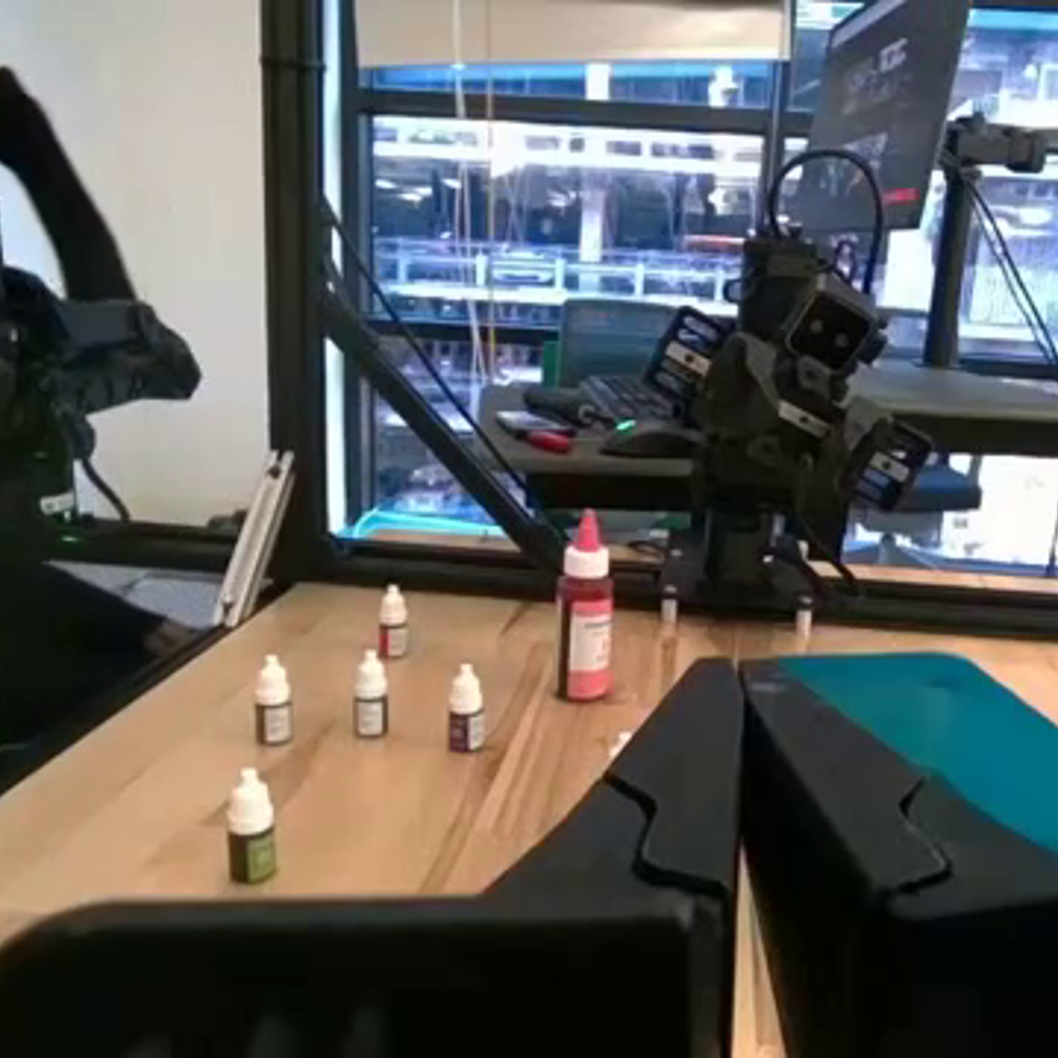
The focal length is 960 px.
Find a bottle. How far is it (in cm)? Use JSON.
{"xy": [589, 559], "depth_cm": 58.4}
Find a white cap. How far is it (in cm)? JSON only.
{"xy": [465, 700], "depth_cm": 52.1}
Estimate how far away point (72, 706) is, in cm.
55.4
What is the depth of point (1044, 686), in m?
0.669
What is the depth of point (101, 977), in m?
0.035
